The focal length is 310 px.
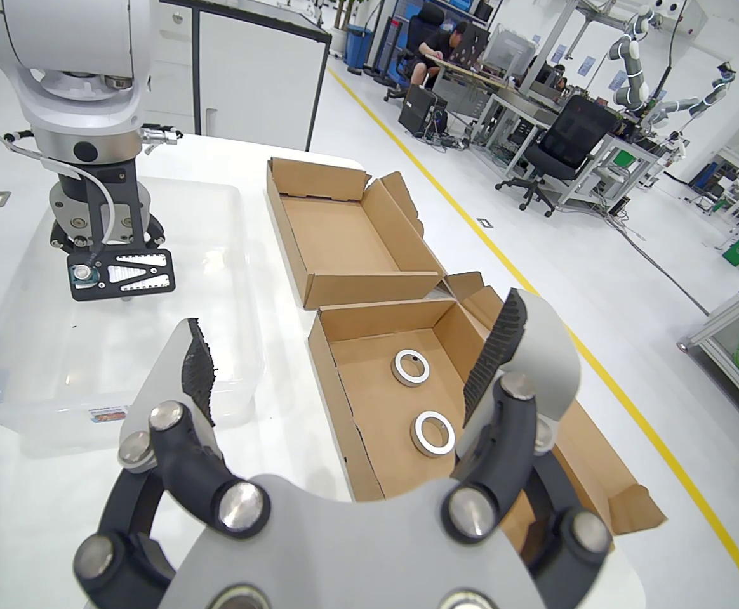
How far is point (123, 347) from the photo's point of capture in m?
0.31

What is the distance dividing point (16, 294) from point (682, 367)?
10.338 ft

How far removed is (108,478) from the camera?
240 millimetres

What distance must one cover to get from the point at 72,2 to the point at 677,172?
7.88 m

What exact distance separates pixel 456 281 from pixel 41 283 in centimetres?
51.0

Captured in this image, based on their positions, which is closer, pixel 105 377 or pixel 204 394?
pixel 204 394

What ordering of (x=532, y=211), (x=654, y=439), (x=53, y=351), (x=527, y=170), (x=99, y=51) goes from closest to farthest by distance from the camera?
1. (x=99, y=51)
2. (x=53, y=351)
3. (x=654, y=439)
4. (x=532, y=211)
5. (x=527, y=170)

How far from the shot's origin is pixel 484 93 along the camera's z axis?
390.4 centimetres

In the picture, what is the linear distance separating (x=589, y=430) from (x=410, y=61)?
202.52 inches

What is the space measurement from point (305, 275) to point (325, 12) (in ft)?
20.82

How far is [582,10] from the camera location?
3555mm

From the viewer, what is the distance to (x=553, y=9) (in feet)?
12.25

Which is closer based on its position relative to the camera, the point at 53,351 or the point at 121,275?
the point at 121,275

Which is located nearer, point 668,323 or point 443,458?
point 443,458

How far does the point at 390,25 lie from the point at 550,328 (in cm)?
601.1

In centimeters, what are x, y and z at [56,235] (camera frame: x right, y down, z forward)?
(-28.1, -6.2, 25.1)

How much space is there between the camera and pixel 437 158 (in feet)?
10.76

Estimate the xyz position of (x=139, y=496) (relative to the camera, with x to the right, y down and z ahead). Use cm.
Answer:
(-5.4, 4.5, 6.7)

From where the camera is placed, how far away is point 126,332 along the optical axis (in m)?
0.33

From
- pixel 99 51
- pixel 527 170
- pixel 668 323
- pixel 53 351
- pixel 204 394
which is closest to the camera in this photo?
pixel 204 394

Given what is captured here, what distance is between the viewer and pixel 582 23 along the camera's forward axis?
12.411ft

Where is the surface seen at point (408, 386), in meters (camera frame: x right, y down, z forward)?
(0.045, 0.107, 0.399)

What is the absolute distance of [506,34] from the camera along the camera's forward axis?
3.62 meters
